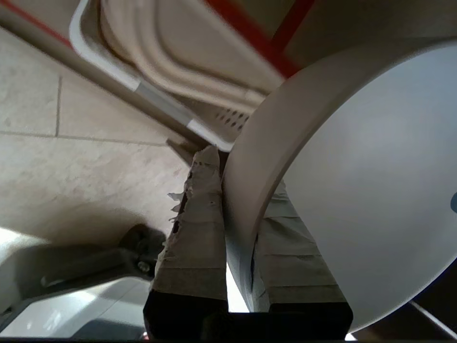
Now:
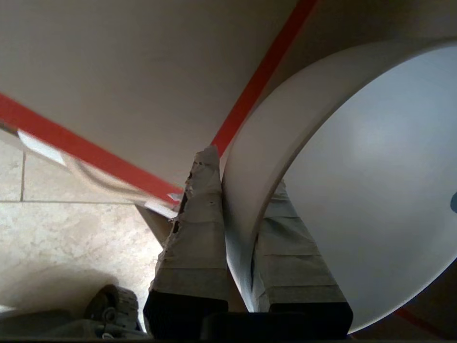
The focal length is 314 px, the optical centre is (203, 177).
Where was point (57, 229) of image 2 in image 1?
[91, 166]
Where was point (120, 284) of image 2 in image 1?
[149, 224]
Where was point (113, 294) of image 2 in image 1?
[144, 232]
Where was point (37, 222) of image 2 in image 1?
[72, 159]
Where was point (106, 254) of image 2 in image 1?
[136, 195]
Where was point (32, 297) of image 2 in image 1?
[67, 232]
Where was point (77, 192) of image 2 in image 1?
[110, 131]
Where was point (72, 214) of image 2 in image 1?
[105, 152]
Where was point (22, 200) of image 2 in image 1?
[57, 135]
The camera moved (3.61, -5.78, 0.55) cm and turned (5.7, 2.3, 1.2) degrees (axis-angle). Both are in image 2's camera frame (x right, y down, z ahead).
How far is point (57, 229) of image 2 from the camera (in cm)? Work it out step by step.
In image 1: (91, 166)
Lens distortion: small
With the camera's turn undone = (91, 166) rotated by (-5.7, -2.3, -1.2) degrees = (76, 200)
Shift in y = 200 - 229 = -29 px
Pixels from centre = 200 - 177 = 23 px
Depth = (focal length * move down - pixels from centre * move ahead) / shift = (314 * (-5.78) - 23 * 0.55) / (-29) = (-1814.92 - 12.65) / (-29) = -1827.57 / (-29) = 63.0 cm
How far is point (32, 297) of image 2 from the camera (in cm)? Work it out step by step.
In image 1: (67, 232)
Lens distortion: small
With the camera's turn undone = (67, 232) rotated by (-5.7, -2.3, -1.2) degrees = (50, 269)
Shift in y = 269 - 297 = -28 px
Pixels from centre = 269 - 177 = 92 px
Depth = (focal length * move down - pixels from centre * move ahead) / shift = (314 * (-5.78) - 92 * 0.55) / (-28) = (-1814.92 - 50.6) / (-28) = -1865.52 / (-28) = 66.6 cm
